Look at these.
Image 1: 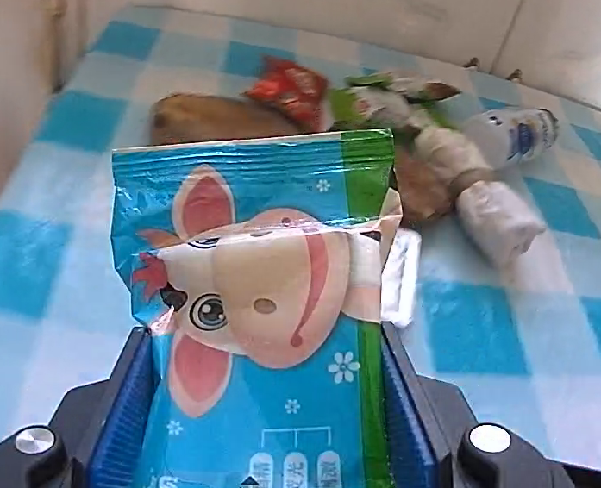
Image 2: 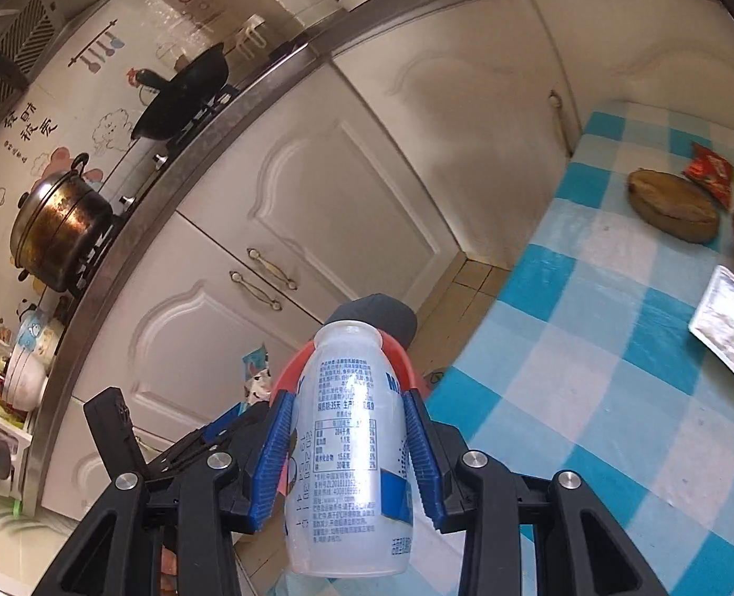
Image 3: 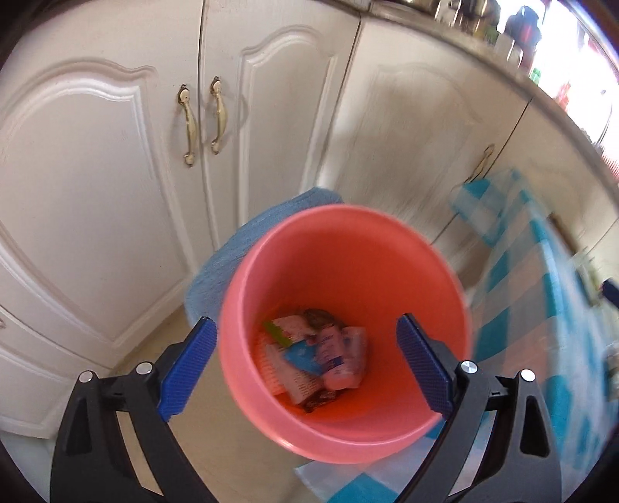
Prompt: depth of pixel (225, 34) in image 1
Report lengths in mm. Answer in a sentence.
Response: The depth is 407 millimetres.

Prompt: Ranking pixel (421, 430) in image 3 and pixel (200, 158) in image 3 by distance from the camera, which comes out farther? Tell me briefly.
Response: Looks like pixel (200, 158) in image 3.

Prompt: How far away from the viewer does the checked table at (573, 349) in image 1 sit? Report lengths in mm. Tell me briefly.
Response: 257 millimetres, roughly.

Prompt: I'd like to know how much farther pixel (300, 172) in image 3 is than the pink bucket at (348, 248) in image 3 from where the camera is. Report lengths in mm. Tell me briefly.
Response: Estimated 390 millimetres.

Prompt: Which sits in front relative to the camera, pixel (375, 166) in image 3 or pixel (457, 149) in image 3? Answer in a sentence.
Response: The nearer one is pixel (457, 149) in image 3.

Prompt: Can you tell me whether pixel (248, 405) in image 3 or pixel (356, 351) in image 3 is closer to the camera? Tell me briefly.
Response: Pixel (248, 405) in image 3, I think.

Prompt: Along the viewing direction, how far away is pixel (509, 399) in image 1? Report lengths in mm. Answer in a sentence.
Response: Pixel (509, 399) in image 1 sits about 226 millimetres away.

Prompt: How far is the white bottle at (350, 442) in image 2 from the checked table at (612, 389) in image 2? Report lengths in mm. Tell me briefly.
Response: About 155 millimetres.

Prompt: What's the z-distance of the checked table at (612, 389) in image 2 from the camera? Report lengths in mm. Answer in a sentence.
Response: The depth is 140 millimetres.

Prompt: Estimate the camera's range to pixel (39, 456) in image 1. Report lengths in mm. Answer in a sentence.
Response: The camera is 71 millimetres from pixel (39, 456) in image 1.

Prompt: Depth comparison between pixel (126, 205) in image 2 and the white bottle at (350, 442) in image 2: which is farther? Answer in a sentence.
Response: Pixel (126, 205) in image 2 is farther.

